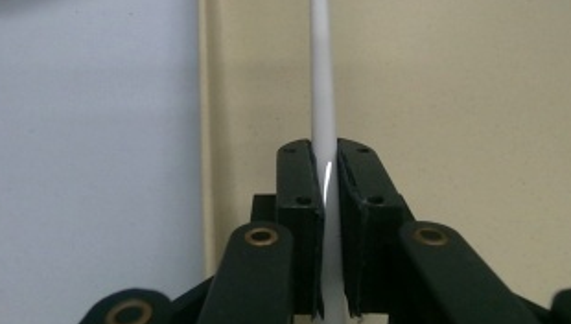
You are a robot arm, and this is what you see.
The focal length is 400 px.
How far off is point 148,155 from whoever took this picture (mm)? 127 millimetres.
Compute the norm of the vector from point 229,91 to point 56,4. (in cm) 8 centimetres.
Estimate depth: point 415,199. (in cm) 13 centimetres.
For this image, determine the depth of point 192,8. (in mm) 165 millimetres.
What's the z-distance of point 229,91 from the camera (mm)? 141 millimetres.
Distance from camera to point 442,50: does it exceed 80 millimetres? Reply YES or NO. YES.
